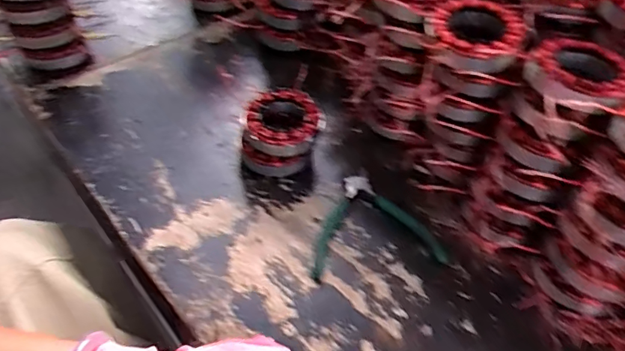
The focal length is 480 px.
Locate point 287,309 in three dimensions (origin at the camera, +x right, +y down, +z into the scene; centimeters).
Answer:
(-2.3, 12.5, 44.9)

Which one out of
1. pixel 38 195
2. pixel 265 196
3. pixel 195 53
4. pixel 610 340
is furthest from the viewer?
pixel 38 195

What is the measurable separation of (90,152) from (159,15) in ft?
1.09

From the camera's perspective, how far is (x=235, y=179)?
0.56m

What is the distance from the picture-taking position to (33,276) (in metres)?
0.48

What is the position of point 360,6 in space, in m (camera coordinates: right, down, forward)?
(0.051, -0.179, 0.512)

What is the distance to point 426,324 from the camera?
0.45m

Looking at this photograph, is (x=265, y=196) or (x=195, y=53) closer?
(x=265, y=196)

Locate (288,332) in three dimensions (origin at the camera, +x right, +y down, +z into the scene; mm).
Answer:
(-21, 143, 436)

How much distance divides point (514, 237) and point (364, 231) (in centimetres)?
15.3

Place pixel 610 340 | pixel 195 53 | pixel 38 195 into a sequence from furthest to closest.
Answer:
pixel 38 195 → pixel 195 53 → pixel 610 340

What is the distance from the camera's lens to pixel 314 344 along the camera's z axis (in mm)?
428

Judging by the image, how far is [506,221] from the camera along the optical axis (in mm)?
485

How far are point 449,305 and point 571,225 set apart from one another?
132 millimetres

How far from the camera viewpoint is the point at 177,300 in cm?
44.6

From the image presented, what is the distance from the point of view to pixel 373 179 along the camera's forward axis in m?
0.56

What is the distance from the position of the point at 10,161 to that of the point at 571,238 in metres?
1.47

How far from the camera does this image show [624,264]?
388 mm

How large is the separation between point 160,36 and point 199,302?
50.0 cm

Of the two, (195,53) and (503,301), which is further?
(195,53)

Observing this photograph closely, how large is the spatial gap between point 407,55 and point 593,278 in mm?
286

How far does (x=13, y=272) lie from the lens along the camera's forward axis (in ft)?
1.55

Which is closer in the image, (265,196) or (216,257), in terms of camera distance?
(216,257)
